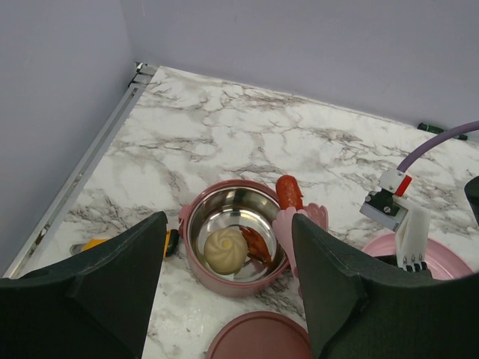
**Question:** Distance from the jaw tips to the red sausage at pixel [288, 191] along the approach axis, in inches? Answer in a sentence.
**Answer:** Looking down the gripper's axis, the fingertips are behind the red sausage at pixel [288, 191] by 4.8 in.

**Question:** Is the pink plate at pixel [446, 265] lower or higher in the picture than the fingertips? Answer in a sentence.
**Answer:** The pink plate at pixel [446, 265] is lower in the picture.

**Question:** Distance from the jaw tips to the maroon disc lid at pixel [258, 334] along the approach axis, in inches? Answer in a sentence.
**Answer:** Looking down the gripper's axis, the fingertips are behind the maroon disc lid at pixel [258, 334] by 0.3 in.

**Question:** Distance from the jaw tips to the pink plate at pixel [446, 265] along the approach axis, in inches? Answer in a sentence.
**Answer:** Looking down the gripper's axis, the fingertips are behind the pink plate at pixel [446, 265] by 4.1 in.

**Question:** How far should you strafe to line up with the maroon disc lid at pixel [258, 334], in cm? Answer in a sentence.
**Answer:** To line the gripper up with the maroon disc lid at pixel [258, 334], it needs to move 2.7 cm right.

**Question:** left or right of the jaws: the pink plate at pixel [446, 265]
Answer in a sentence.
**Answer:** With respect to the fingers, the pink plate at pixel [446, 265] is located on the right.

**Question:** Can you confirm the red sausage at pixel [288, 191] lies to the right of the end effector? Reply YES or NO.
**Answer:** YES

